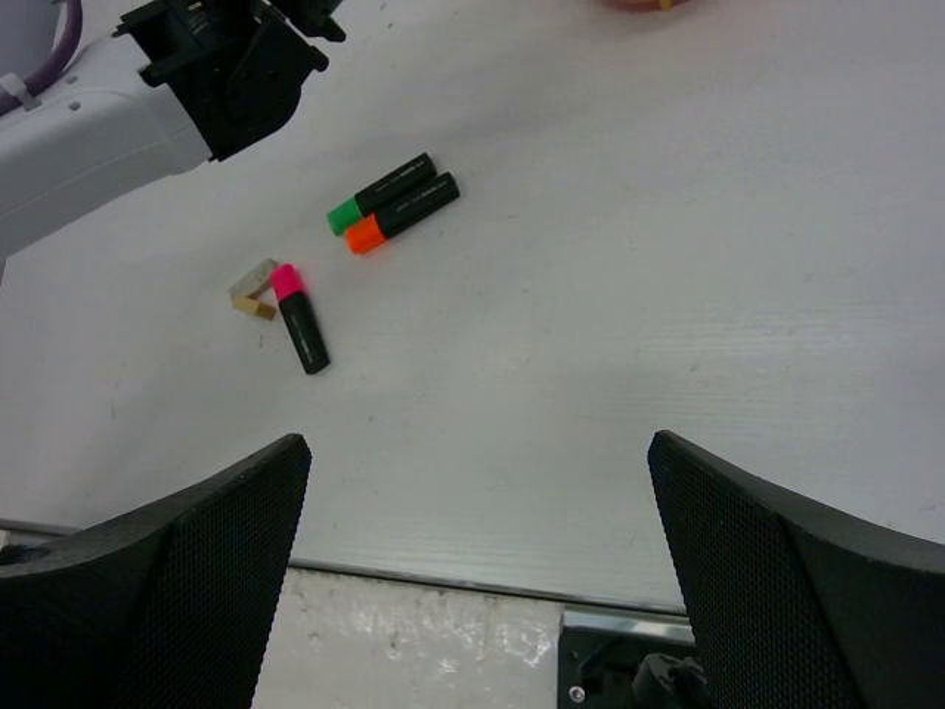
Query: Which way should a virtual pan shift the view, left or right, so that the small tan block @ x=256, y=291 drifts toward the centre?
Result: left
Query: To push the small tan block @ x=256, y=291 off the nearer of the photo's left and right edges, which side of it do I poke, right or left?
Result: right
